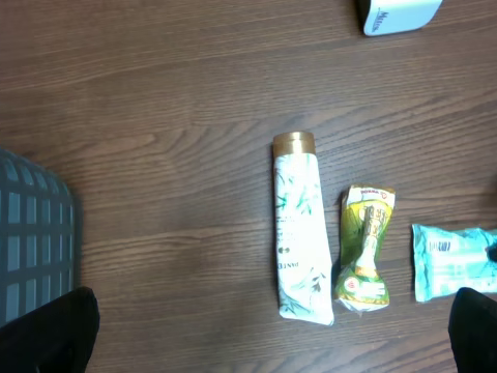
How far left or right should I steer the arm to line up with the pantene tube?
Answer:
3.7 centimeters right
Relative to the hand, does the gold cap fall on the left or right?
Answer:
right
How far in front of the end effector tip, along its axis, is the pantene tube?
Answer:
22.9 centimeters
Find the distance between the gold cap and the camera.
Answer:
37.6 centimeters
